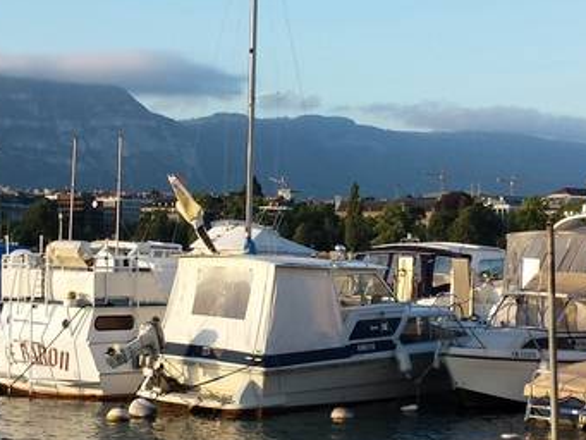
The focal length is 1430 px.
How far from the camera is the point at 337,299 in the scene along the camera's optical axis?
3265 cm

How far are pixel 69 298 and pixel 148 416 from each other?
4.95 m

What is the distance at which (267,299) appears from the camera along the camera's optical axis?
31.1 meters

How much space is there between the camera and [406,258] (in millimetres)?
56117

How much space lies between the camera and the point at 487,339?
34.1 meters

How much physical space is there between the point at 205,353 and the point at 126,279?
4.52m

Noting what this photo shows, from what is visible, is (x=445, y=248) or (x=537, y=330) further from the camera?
(x=445, y=248)

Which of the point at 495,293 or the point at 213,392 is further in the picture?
the point at 495,293

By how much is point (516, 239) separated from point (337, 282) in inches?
568

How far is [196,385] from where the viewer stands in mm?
31486

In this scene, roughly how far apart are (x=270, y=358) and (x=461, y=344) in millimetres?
5534

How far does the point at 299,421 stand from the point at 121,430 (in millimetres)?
4056

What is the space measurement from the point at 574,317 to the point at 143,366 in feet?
34.2

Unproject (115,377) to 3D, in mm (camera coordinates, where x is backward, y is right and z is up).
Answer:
(-33574, -4178, -3719)

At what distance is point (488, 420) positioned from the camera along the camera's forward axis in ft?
108

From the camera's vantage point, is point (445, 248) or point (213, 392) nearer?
point (213, 392)

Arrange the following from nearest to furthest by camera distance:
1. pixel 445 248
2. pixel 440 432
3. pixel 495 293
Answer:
pixel 440 432 → pixel 495 293 → pixel 445 248

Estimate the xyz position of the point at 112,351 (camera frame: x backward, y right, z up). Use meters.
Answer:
(-33.42, -4.24, -3.10)

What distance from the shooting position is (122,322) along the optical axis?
3435 cm

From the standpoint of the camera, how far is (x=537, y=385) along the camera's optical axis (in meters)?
29.7

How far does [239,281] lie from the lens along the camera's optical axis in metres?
31.7

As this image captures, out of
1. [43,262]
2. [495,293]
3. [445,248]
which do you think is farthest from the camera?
[445,248]

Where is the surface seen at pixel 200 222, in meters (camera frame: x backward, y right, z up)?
(-35.68, -2.32, -0.07)
